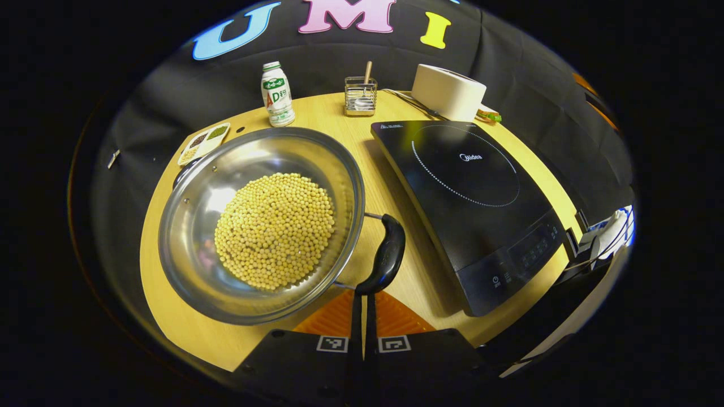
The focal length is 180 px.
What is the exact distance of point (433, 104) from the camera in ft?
1.336

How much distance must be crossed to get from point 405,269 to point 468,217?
0.102 meters

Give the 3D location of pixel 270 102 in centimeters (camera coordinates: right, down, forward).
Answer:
(-20.9, -27.2, 30.9)

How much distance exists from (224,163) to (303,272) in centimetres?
22.3

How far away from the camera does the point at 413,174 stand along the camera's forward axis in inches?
8.59

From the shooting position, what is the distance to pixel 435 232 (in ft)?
0.568

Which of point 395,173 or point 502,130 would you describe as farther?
point 502,130

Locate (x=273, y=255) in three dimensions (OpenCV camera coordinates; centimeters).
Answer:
(-10.4, 6.6, 18.8)

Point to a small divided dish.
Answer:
[204,141]

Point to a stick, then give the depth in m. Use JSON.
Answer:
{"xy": [368, 72], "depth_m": 0.354}

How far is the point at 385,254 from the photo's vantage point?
0.122 meters

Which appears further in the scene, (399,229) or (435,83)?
(435,83)

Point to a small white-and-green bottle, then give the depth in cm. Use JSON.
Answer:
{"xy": [278, 92], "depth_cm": 29.5}

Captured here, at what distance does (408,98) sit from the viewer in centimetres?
48.3

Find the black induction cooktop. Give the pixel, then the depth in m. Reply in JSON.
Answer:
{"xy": [464, 186], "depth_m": 0.208}

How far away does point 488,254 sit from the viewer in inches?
6.12

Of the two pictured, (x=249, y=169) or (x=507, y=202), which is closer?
(x=507, y=202)

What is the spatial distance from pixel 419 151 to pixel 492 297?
0.777 feet

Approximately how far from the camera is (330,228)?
20.5cm

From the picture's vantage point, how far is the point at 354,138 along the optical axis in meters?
0.341

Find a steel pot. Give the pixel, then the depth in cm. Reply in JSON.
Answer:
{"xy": [259, 226], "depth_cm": 20.7}

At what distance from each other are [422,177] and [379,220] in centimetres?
8.4
